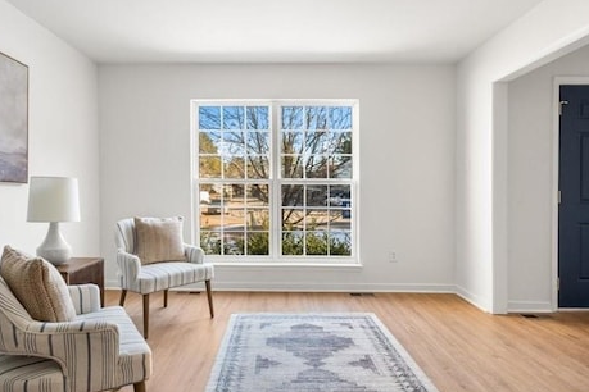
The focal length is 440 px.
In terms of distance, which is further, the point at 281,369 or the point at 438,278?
the point at 438,278

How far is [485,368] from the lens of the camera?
2.82m

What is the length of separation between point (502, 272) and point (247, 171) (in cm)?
278

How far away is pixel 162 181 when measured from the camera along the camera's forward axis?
479 cm

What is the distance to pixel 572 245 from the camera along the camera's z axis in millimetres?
4210

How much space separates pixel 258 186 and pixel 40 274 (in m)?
3.30

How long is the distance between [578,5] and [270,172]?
3.08 m

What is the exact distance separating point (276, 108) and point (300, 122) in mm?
321

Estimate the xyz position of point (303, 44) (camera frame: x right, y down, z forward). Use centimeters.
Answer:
(8, -145, 418)

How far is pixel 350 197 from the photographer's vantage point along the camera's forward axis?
5037 mm

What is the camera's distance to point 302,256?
4.98 metres

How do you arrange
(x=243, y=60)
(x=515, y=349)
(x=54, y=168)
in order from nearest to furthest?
(x=515, y=349), (x=54, y=168), (x=243, y=60)

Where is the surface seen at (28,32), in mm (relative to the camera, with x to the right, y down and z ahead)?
(-2174, -1338, 3468)

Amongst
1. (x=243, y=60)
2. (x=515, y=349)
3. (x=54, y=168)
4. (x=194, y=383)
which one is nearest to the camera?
(x=194, y=383)

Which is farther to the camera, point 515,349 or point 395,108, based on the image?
point 395,108

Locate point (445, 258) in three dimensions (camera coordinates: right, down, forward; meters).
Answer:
(1.67, 0.69, 4.93)

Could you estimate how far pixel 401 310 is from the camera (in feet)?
13.6

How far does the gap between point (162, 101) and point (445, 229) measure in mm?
3447

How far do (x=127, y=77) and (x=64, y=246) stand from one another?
7.94 feet

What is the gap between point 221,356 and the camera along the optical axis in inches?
114

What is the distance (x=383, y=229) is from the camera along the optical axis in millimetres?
4904

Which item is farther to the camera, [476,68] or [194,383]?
[476,68]

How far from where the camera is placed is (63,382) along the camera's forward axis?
168 centimetres
